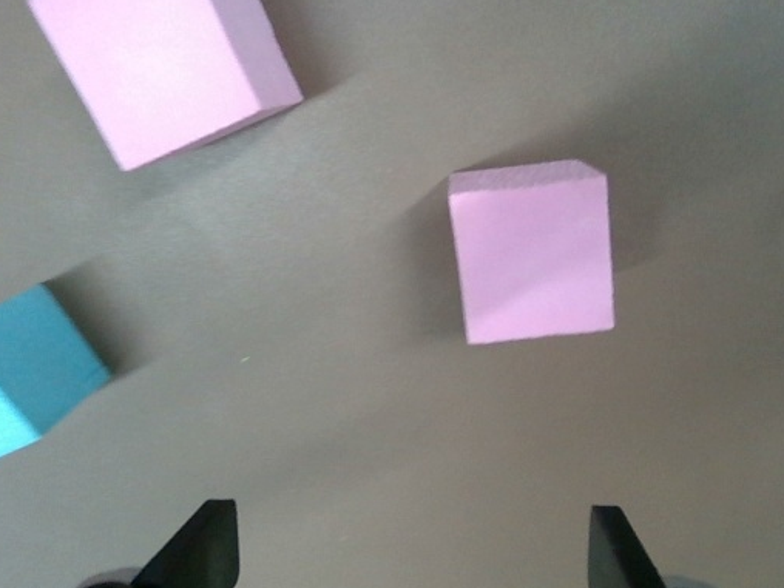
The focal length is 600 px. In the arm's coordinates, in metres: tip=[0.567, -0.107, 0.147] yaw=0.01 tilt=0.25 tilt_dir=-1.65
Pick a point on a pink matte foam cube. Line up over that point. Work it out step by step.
Pink matte foam cube: pixel (158, 28)
Where the gripper would land: (438, 332)
Offset right in the picture ≈ -0.092 m
Offset up in the picture ≈ 0.139 m
Picture right, in the arm's axes = (cos(yaw), sin(yaw)) = (cos(0.01), sin(0.01)) = (1.000, 0.010)
Picture up, in the arm's axes = (-sin(yaw), cos(yaw)) = (-0.010, 1.000)
Move = offset right × picture right + offset up × picture up = -0.092 × (1.000, 0.010) + 0.139 × (-0.010, 1.000) = (-0.093, 0.138) m
New position = tip + move = (0.567, -0.107) + (-0.093, 0.138) = (0.474, 0.031) m
Distance to move = √((-0.093)² + 0.138²) = 0.166 m
Lined up already (within 0.02 m)? 0.166 ≥ 0.02, so no
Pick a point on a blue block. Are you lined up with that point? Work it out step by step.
Blue block: pixel (27, 364)
Where the gripper would land: (438, 332)
Offset right in the picture ≈ -0.189 m
Offset up in the picture ≈ 0.001 m
Picture right, in the arm's axes = (cos(yaw), sin(yaw)) = (cos(0.01), sin(0.01)) = (1.000, 0.010)
Picture up, in the arm's axes = (-sin(yaw), cos(yaw)) = (-0.010, 1.000)
Move = offset right × picture right + offset up × picture up = -0.189 × (1.000, 0.010) + 0.001 × (-0.010, 1.000) = (-0.189, -0.001) m
New position = tip + move = (0.567, -0.107) + (-0.189, -0.001) = (0.378, -0.108) m
Distance to move = √((-0.189)² + (-0.001)²) = 0.189 m
Lined up (within 0.02 m)? 0.189 ≥ 0.02, so no
